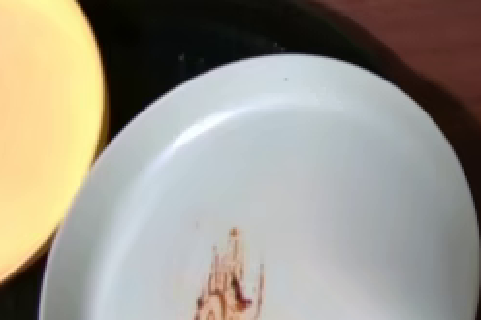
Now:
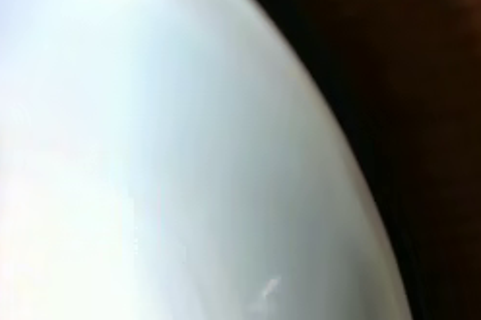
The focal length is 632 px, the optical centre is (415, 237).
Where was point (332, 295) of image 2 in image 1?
[434, 257]
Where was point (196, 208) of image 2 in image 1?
[380, 216]
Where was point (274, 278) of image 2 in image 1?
[409, 248]
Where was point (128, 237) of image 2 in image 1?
[345, 225]
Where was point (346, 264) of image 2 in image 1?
[443, 245]
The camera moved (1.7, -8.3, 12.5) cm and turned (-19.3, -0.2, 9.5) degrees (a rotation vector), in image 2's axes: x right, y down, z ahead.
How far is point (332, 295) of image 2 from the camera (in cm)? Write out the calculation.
In image 1: (434, 257)
Lens distortion: small
Without the rotation = (434, 257) rotated by (19.3, 0.2, -9.5) degrees = (422, 35)
Shift in y = 35 - 295 = -260 px
Pixels from centre = 35 - 237 = -202 px
Depth = (focal length * move down - pixels from centre * move ahead) / shift = (632 * (-8.3) - (-202) * 12.5) / (-260) = (-5245.6 - (-2525)) / (-260) = -2720.6 / (-260) = 10.5 cm
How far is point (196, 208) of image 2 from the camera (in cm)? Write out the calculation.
In image 1: (380, 216)
Lens distortion: small
Without the rotation = (380, 216) rotated by (19.3, 0.2, -9.5) degrees = (358, 0)
Shift in y = 0 - 208 = -208 px
Pixels from centre = 0 - 237 = -237 px
Depth = (focal length * move down - pixels from centre * move ahead) / shift = (632 * (-8.3) - (-237) * 12.5) / (-208) = (-5245.6 - (-2962.5)) / (-208) = -2283.1 / (-208) = 11.0 cm
